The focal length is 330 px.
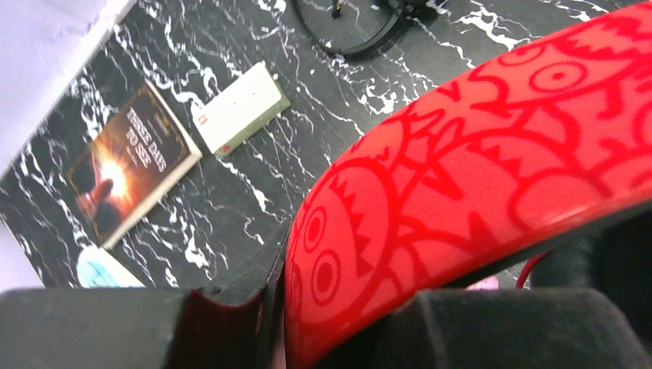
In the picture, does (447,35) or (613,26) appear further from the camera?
(447,35)

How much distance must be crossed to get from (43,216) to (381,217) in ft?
2.166

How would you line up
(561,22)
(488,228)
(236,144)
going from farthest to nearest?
(236,144) > (561,22) > (488,228)

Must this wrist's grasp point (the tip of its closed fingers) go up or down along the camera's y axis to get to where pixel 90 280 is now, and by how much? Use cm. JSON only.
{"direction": "down", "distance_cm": 11.9}

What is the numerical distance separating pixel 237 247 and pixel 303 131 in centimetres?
17.1

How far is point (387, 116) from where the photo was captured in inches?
14.88

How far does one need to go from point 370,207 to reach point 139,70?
20.74 inches

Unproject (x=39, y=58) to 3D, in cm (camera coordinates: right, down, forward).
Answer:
(-41.9, -19.4, 48.9)

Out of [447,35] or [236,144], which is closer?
[447,35]

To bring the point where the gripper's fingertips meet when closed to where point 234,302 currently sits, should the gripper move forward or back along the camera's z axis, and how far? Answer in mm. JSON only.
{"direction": "back", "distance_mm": 85}

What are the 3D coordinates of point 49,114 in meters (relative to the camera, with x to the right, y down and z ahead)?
(-0.441, -0.120, 0.534)

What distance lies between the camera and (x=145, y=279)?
0.473m

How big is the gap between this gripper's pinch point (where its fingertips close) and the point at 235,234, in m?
0.306

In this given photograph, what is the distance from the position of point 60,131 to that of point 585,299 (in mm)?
672

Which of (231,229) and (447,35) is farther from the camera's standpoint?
(231,229)

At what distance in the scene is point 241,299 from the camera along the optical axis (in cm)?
6.8

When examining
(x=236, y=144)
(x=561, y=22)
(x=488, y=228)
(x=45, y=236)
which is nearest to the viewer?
(x=488, y=228)

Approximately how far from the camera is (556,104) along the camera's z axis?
5.6 centimetres

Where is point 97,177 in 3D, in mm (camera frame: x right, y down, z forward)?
(-331, -15, 489)

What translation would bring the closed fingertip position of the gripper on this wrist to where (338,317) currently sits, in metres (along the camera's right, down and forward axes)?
(0.006, 0.007, -0.085)

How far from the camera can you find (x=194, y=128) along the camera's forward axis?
1.482 ft

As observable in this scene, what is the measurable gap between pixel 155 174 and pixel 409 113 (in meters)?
0.447

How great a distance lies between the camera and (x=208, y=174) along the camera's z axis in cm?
44.5

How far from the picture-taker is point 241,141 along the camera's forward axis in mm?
425

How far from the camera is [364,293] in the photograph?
0.061 metres

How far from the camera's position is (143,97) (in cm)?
46.8

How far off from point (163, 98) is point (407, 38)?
337 mm
